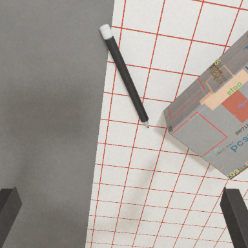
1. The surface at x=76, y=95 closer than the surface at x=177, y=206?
yes
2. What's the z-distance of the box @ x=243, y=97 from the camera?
6.7 in
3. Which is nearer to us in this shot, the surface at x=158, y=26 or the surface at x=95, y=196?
the surface at x=158, y=26
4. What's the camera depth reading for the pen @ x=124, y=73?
7.6 in
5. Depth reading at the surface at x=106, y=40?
7.1 in
